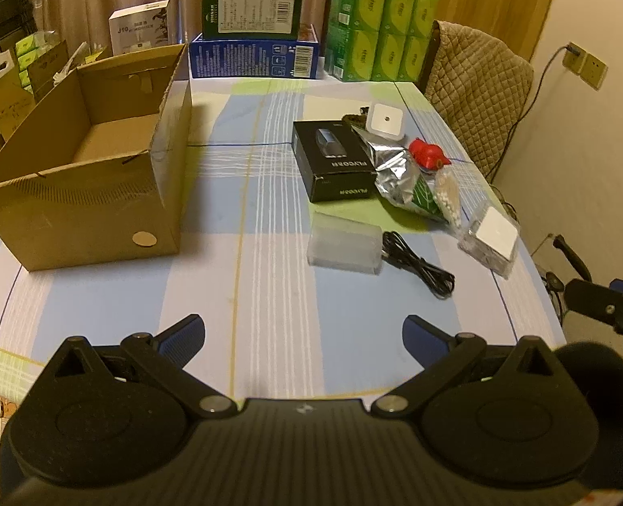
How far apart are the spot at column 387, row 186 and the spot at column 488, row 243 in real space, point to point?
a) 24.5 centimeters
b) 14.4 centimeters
b
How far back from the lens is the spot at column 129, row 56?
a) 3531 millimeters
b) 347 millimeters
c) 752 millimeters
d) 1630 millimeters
b
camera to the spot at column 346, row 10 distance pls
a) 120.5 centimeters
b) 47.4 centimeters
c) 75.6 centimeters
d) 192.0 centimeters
b
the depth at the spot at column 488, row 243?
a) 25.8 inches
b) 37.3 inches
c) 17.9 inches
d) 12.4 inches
d
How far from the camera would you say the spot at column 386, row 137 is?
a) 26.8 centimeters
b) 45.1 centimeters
b
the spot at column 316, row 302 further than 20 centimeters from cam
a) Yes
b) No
a
